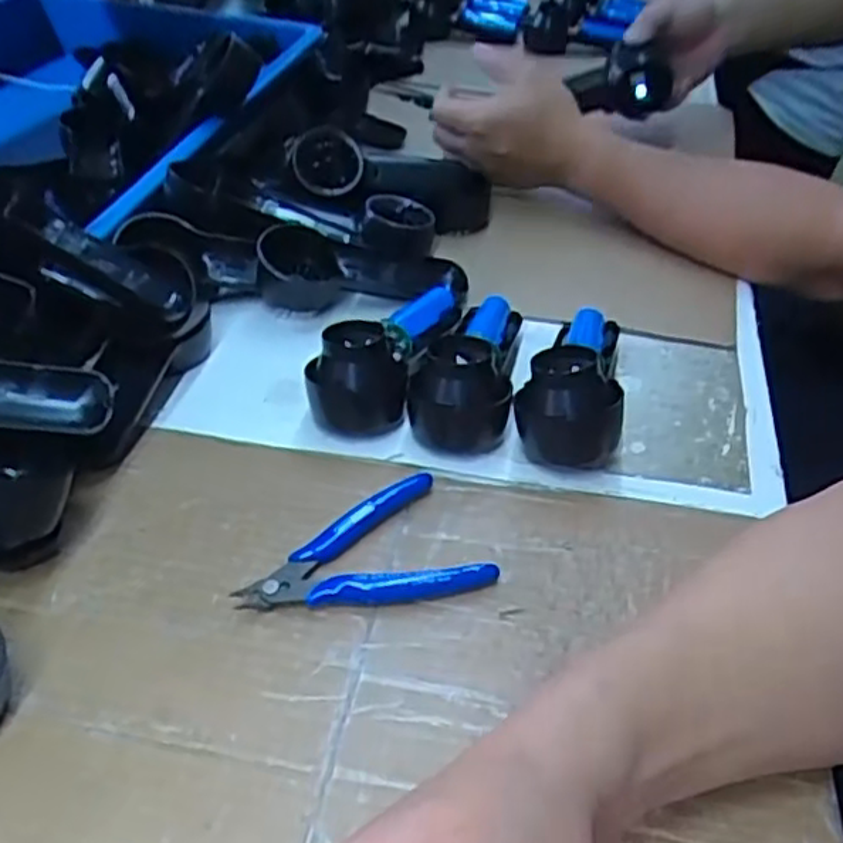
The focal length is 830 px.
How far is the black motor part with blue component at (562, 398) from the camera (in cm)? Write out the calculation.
Opposite edges: (581, 308), (580, 470)
True span ≈ 9.9 cm
Span in the image = √((581 − 580)² + (470 − 308)²) = 162 px
Distance = focal length × true span / span in the image = 830 × 9.9 / 162 = 50.7 cm
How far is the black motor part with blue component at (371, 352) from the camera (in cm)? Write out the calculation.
Opposite edges: (441, 285), (358, 436)
True span ≈ 11.1 cm
Span in the image = √((441 − 358)² + (436 − 285)²) = 172 px
Distance = focal length × true span / span in the image = 830 × 11.1 / 172 = 53.6 cm
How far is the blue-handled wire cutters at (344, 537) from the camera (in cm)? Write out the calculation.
Opposite edges: (240, 608), (430, 473)
True span ≈ 11.5 cm
Span in the image = √((430 − 240)² + (608 − 473)²) = 233 px
Distance = focal length × true span / span in the image = 830 × 11.5 / 233 = 41.0 cm
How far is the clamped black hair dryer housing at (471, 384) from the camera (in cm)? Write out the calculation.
Opposite edges: (489, 296), (469, 454)
True span ≈ 10.0 cm
Span in the image = √((489 − 469)² + (454 − 296)²) = 159 px
Distance = focal length × true span / span in the image = 830 × 10.0 / 159 = 52.2 cm
